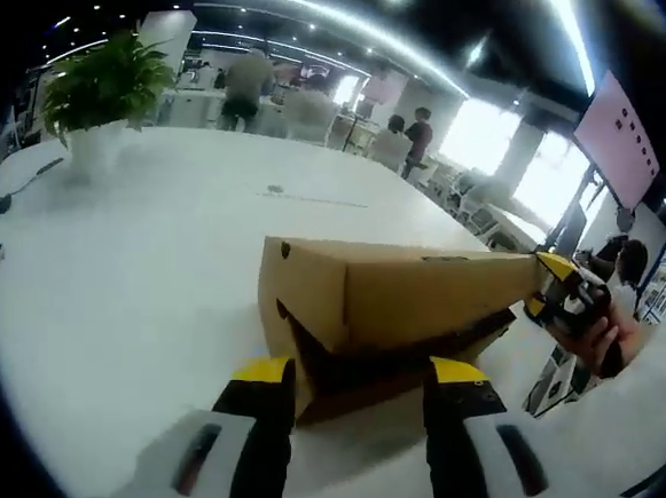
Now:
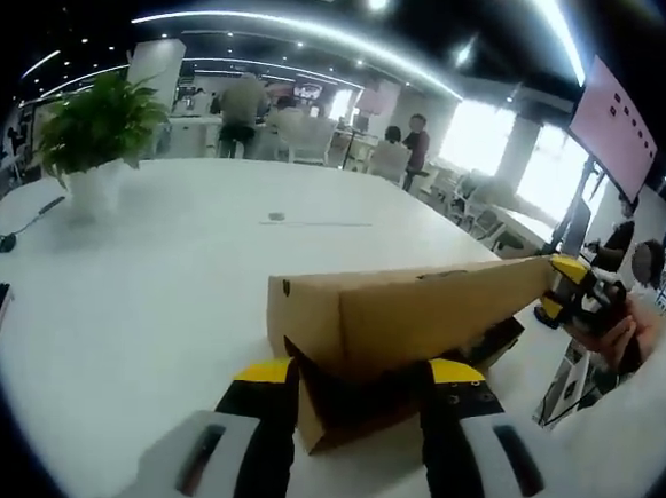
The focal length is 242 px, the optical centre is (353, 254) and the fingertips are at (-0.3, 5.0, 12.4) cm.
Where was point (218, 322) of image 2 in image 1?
[209, 285]
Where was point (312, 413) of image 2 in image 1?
[302, 377]
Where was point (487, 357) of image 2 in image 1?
[477, 341]
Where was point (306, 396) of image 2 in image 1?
[299, 363]
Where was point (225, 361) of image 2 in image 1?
[213, 325]
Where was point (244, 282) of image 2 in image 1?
[239, 248]
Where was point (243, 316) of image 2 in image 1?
[235, 281]
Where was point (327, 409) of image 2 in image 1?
[318, 373]
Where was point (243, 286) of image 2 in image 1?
[237, 252]
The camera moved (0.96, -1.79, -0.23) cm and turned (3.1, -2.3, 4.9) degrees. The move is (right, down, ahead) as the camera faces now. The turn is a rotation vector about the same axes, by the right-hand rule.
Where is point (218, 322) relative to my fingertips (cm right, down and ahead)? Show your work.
Same point in image 1: (209, 285)
Lens distortion: too large to triangulate
Depth: about 25.6 cm
Right of the camera: about -16.6 cm
Down from the camera: about 8.3 cm
From the fingertips = (right, down, depth) - fingertips = (-16.6, 8.3, 25.6) - (-0.3, 5.0, 12.4) = (-16.3, 3.3, 13.2) cm
Is that point where the fingertips would close? no
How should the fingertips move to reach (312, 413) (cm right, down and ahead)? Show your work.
Same point in image 1: (302, 377)
Lens distortion: too large to triangulate
Depth: about 14.1 cm
Right of the camera: about -2.9 cm
Down from the camera: about 11.1 cm
From the fingertips = (right, down, depth) - fingertips = (-2.9, 11.1, 14.1) - (-0.3, 5.0, 12.4) = (-2.6, 6.1, 1.7) cm
Is that point where the fingertips would close? no
